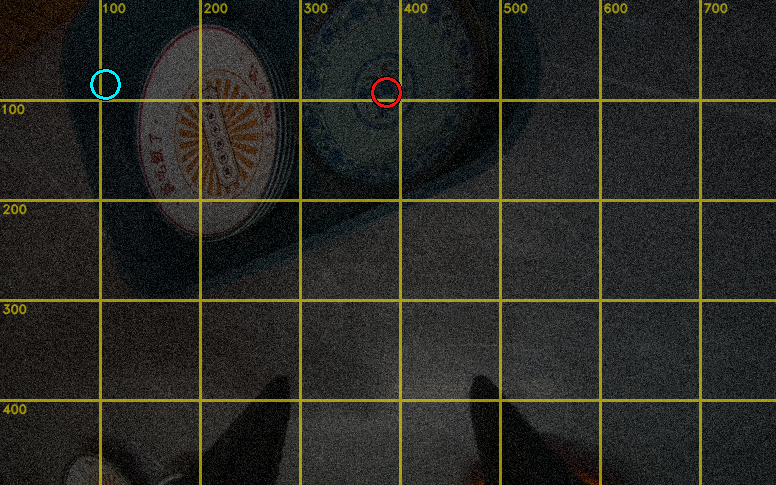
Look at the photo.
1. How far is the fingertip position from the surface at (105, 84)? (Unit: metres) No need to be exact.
0.37
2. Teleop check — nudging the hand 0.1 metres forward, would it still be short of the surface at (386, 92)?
Yep.
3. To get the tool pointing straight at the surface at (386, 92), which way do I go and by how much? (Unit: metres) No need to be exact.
0.01 to the right, 0.08 up
